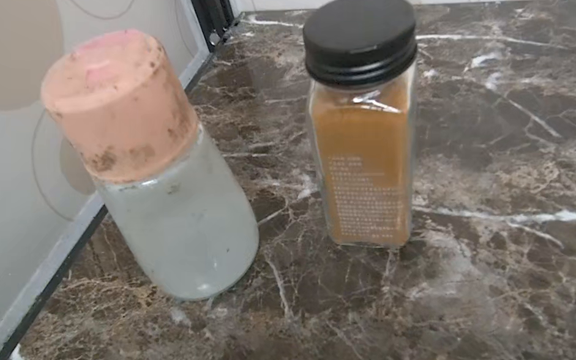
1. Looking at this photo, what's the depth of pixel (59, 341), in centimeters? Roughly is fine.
22
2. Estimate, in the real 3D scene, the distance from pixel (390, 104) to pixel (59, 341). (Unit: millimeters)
201
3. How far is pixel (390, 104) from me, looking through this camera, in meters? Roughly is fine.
0.15
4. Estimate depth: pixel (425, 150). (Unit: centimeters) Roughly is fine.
25
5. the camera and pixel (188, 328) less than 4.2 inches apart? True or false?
false
